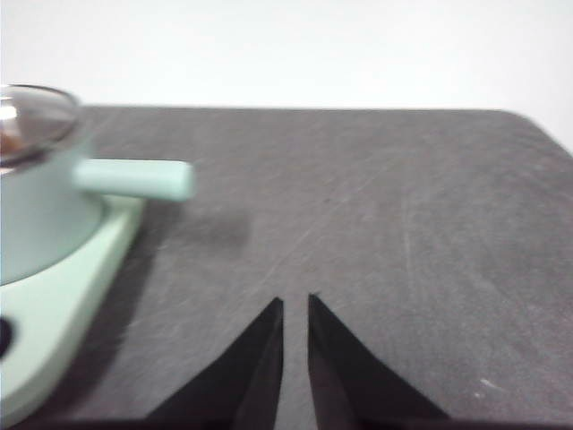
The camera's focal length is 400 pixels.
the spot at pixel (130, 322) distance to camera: 12.9 inches
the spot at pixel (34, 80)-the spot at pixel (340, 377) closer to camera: the spot at pixel (340, 377)
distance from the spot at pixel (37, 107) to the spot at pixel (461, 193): 18.3 inches
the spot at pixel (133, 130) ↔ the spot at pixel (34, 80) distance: 8.4 inches
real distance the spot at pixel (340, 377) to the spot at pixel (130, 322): 11.5 inches
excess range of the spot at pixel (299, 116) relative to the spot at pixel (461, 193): 7.5 inches
